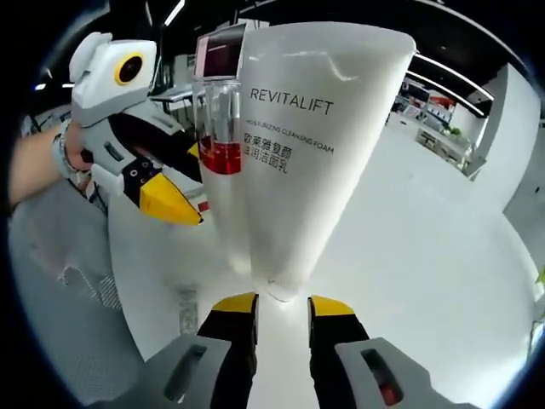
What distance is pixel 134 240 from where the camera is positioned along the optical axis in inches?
7.01

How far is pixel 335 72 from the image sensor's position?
0.116 ft

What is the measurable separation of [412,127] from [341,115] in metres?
2.389

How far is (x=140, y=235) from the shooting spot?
18.5cm

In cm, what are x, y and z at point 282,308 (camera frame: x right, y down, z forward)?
(-0.2, 8.8, 14.9)

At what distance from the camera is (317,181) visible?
0.056 meters

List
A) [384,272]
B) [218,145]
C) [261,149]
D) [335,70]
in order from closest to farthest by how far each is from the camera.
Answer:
1. [335,70]
2. [261,149]
3. [218,145]
4. [384,272]

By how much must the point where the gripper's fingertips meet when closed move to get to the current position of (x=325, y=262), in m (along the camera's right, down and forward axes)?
(0.035, -0.002, 0.062)

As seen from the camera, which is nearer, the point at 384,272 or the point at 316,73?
the point at 316,73

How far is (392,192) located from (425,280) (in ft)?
0.623

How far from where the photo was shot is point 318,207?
6.1 cm

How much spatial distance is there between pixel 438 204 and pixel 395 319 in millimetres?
325

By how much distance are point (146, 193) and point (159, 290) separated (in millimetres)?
115

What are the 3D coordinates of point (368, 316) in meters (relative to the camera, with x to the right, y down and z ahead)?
(0.085, 0.104, 0.145)

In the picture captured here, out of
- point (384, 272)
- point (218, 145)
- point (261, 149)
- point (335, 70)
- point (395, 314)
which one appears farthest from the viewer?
point (384, 272)

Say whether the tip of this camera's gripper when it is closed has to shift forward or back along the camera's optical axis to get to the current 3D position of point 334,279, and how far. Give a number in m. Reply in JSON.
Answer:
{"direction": "forward", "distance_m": 0.047}

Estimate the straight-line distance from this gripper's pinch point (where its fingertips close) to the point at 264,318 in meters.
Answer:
0.050

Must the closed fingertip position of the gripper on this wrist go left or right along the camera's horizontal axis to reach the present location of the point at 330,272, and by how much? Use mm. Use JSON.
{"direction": "right", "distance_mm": 39}

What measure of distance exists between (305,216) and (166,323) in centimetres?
16.7

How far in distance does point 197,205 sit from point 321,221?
19.3 cm

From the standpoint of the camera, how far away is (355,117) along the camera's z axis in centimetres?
4.0

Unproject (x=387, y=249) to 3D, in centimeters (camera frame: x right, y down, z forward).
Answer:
(13.7, 4.8, 20.9)

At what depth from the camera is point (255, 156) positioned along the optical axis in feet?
0.215

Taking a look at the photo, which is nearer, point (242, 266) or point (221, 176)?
point (221, 176)

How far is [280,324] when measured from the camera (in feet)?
0.455

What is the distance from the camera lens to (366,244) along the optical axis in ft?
0.694

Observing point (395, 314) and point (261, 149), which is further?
point (395, 314)
